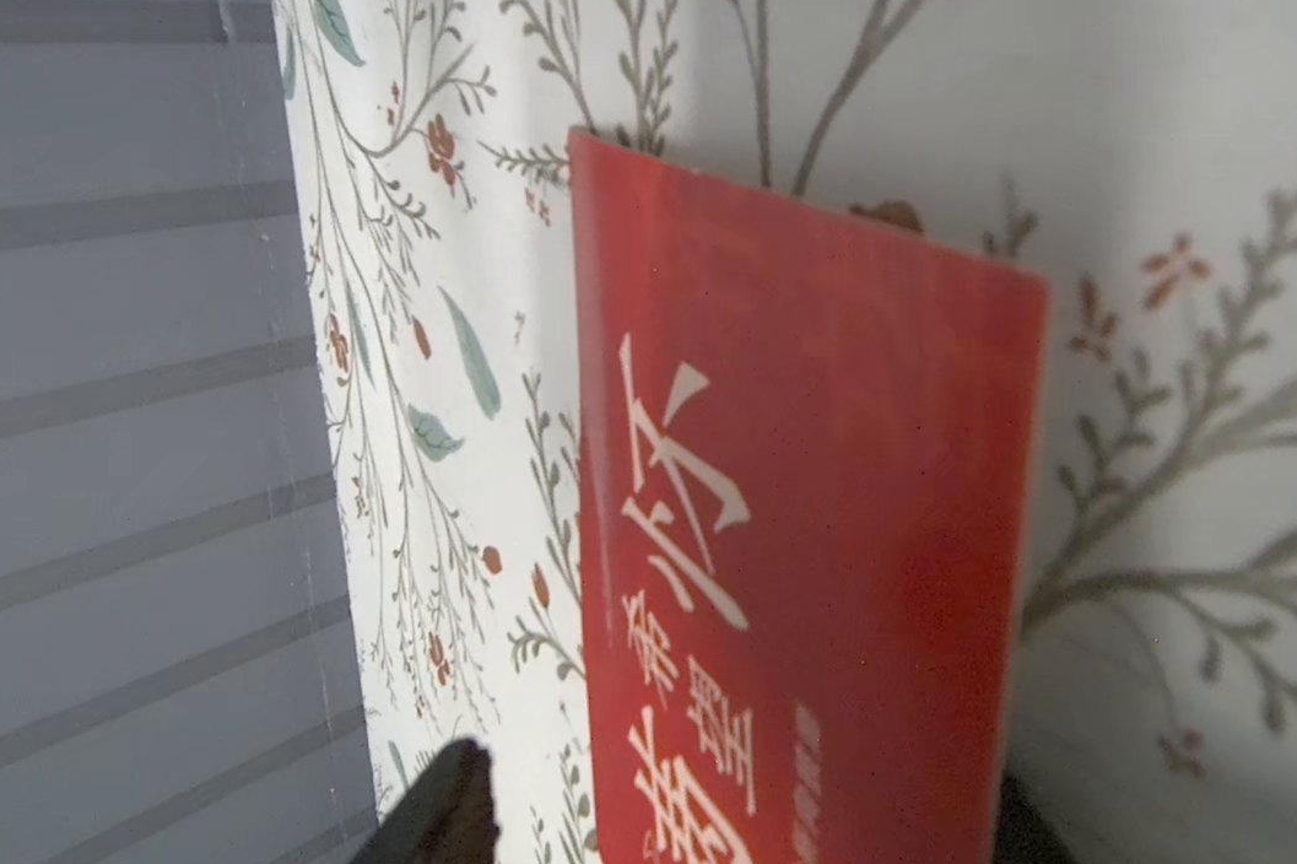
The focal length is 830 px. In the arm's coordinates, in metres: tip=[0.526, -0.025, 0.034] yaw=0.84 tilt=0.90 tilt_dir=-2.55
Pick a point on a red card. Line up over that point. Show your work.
Red card: at (811, 362)
Where the gripper would land: (774, 754)
Error right in the image: about 0.004 m
Error up in the image: about 0.048 m
Image right, in the arm's axes = (cos(yaw), sin(yaw)) = (cos(0.84), sin(0.84)) = (0.667, 0.745)
Image up, in the arm's axes = (-sin(yaw), cos(yaw)) = (-0.745, 0.667)
Move = error right * image right + error up * image up = 0.004 * (0.667, 0.745) + 0.048 * (-0.745, 0.667) = (-0.033, 0.035) m
Target = tip + move = (0.526, -0.025) + (-0.033, 0.035) = (0.493, 0.010) m
Length of the move = sqrt((-0.033)^2 + 0.035^2) = 0.048 m
Already lined up (within 0.02 m)? 0.048 >= 0.02, so no
